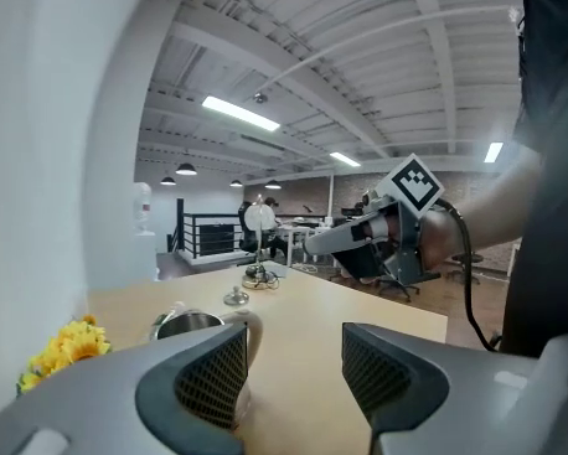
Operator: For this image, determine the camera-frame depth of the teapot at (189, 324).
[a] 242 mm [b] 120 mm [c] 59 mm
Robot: a
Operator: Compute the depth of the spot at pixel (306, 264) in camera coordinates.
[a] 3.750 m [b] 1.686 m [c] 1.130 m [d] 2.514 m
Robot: a
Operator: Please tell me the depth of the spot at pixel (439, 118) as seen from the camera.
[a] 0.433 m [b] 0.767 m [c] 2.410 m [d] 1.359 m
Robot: c
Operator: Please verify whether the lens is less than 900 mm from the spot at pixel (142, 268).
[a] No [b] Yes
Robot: a
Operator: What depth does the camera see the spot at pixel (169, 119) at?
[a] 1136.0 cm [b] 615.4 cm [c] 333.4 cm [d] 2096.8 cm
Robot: c
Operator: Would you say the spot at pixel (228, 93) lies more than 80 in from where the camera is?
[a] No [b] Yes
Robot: b
